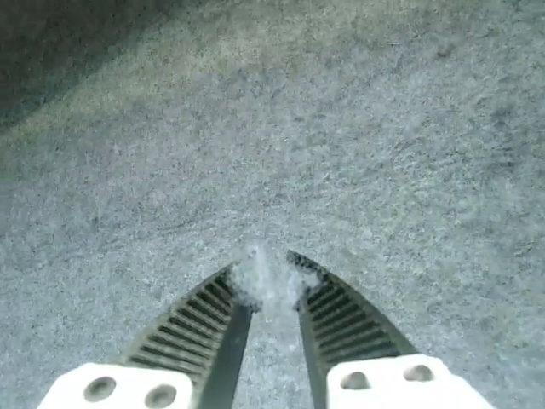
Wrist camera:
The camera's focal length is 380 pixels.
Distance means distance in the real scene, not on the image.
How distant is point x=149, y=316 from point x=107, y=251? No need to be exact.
They're about 66 millimetres apart.
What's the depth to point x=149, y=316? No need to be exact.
That's 299 millimetres.
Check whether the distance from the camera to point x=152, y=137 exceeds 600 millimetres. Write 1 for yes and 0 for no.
0
